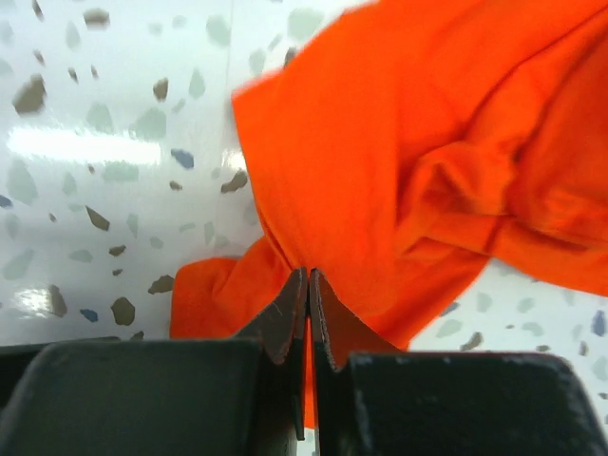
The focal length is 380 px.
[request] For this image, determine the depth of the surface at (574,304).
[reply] 0.287 m
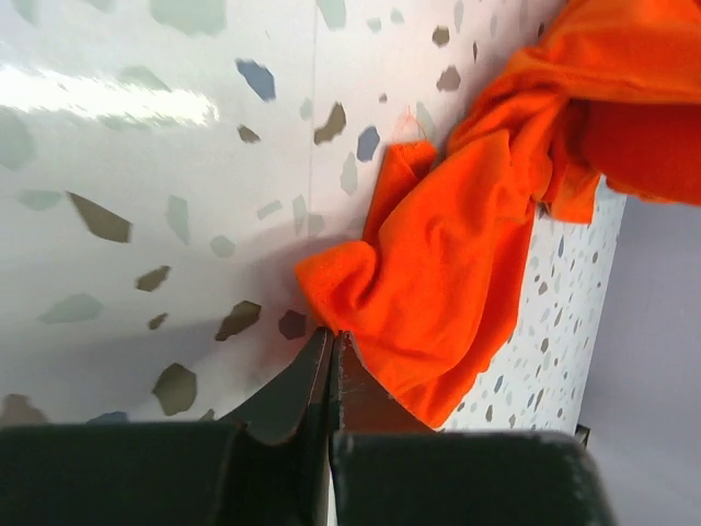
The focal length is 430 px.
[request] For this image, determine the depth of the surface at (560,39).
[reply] 0.213 m
